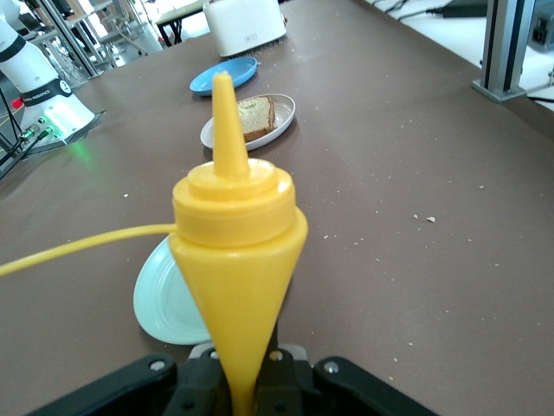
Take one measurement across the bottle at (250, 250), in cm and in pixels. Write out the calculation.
Physical span ≈ 3.9 cm
Edge pixels: (177, 228), (295, 264)
Apparent span = √((295 - 177)² + (264 - 228)²) = 123 px
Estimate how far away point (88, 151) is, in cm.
86.9
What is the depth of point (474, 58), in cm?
63.2
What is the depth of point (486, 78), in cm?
51.9
